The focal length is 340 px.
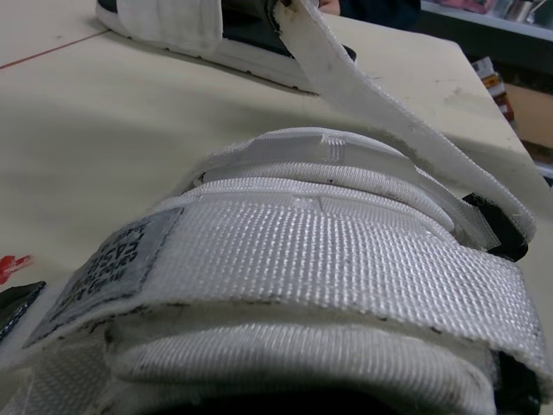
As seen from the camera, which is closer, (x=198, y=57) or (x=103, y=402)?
(x=103, y=402)

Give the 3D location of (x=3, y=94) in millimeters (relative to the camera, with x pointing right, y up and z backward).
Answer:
(-151, 62, -184)

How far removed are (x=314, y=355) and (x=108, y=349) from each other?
0.038m

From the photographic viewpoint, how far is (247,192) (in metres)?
0.067

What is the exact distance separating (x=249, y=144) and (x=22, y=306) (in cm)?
7.0

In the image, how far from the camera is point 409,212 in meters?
0.071

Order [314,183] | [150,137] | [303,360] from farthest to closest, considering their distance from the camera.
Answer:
[150,137] → [314,183] → [303,360]

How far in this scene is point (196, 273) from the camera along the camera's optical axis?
56 millimetres

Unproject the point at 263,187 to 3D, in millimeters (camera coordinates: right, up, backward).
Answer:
(-3, 4, -69)

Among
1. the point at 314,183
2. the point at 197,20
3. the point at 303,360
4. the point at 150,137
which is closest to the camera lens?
the point at 303,360

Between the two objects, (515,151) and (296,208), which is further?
(515,151)

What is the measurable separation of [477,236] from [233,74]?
22.6 cm

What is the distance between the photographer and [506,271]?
61 millimetres

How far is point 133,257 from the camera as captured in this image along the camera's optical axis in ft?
0.206

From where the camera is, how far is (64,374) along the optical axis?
0.065 metres

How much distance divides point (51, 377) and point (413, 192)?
0.084m

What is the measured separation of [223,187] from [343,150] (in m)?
0.030

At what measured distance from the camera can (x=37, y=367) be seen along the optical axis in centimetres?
6.7

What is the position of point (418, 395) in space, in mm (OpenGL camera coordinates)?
(21, -28, -49)

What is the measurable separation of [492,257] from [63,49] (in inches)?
11.42

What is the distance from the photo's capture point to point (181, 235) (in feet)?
0.202

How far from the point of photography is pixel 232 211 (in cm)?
6.2

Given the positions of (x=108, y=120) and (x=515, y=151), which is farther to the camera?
(x=515, y=151)
